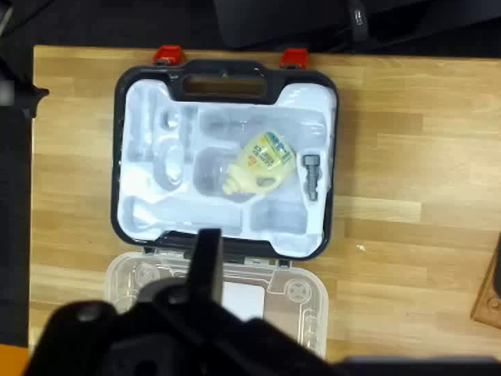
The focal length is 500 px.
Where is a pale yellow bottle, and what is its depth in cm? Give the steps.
Position in the image: (262, 167)
Edge pixels: (234, 192), (285, 142)
Size in the image = sqrt((285 - 234)^2 + (192 - 142)^2) = 71 px
Actual size ≈ 8.7 cm
Depth = focal length * actual size / size in the image = 500 * 8.7 / 71 = 61.3 cm
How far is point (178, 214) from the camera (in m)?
0.66
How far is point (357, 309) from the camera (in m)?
0.66
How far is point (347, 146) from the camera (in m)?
0.64
